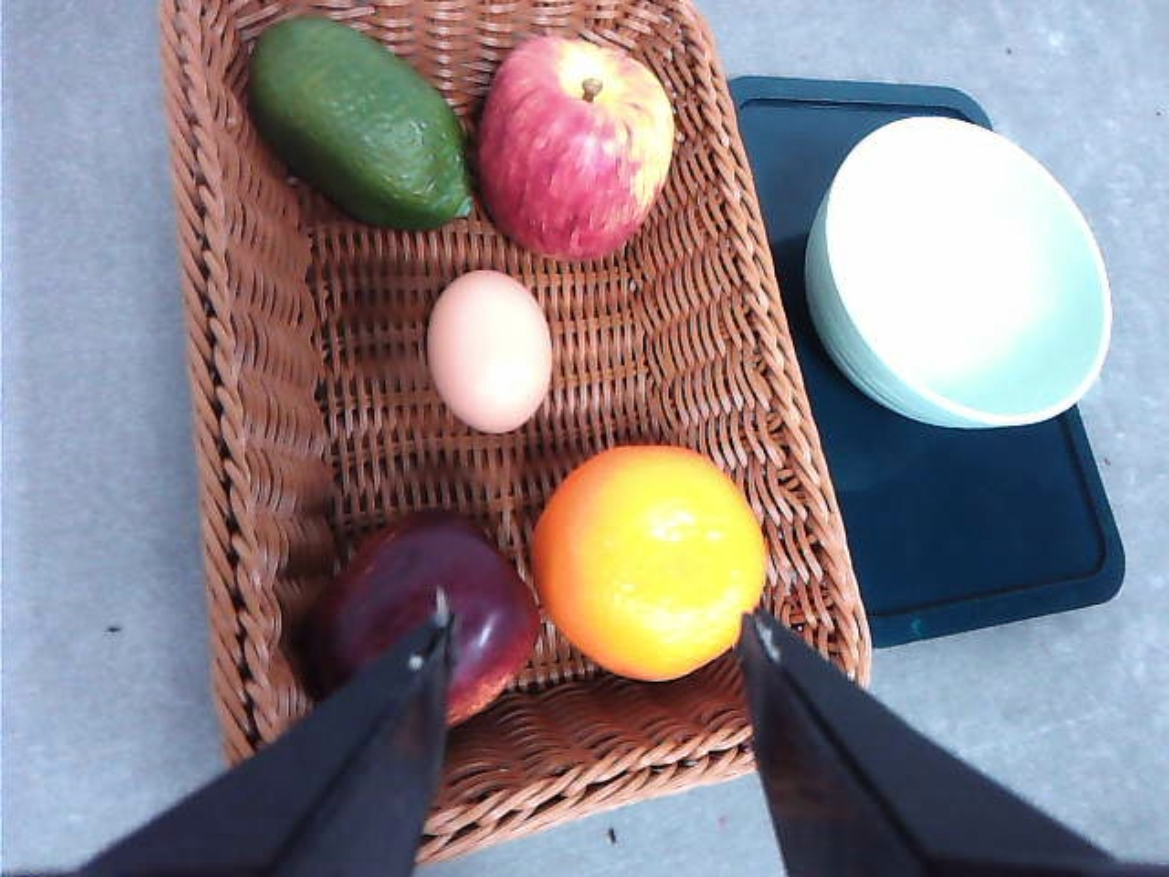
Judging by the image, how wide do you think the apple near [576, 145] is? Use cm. 6.9 centimeters
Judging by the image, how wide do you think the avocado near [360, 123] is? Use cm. 5.4 centimeters
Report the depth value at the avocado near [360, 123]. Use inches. 10.8 inches
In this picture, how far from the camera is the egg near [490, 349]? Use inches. 11.0 inches
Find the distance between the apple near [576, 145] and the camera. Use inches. 10.9 inches
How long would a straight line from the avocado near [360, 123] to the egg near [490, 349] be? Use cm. 8.5 centimeters
